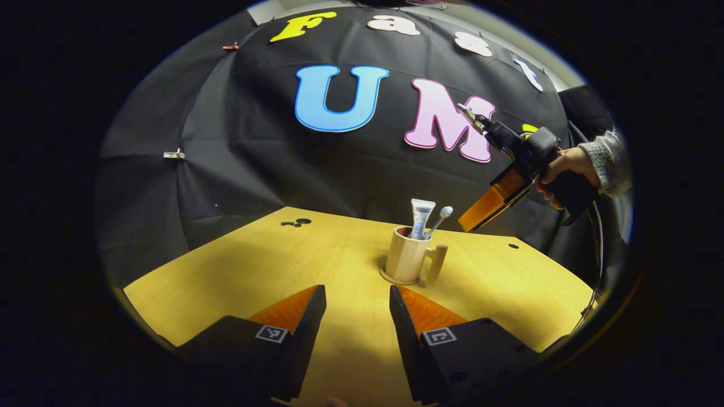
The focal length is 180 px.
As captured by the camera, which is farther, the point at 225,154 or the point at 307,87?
the point at 225,154

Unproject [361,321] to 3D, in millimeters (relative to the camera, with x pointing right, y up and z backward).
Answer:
(-1, -191, -219)

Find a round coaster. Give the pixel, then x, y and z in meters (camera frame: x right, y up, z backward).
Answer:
[400,280], at (0.079, -0.167, -0.338)

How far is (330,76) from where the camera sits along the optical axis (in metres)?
0.46

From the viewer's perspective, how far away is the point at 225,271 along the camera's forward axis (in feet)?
0.85

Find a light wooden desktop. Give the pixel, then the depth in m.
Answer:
(237, 265), 0.289 m

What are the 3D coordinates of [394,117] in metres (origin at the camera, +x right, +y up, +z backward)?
(0.109, 0.346, -0.532)

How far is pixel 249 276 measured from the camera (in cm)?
27.1

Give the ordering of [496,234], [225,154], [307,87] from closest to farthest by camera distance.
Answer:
1. [307,87]
2. [225,154]
3. [496,234]

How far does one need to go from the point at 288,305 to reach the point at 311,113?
0.62 meters

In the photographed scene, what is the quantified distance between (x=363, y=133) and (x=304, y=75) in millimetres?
352

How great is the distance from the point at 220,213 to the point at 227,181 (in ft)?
0.52

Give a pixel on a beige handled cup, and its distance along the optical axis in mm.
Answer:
(406, 255), 324 mm

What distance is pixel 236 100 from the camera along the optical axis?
0.48 m

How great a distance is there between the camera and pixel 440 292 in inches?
11.98

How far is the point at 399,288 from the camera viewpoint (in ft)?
0.45

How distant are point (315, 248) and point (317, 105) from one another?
1.686 feet

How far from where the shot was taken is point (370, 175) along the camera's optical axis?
0.64 metres

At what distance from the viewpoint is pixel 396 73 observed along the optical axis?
0.46m

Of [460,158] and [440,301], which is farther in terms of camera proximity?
[460,158]
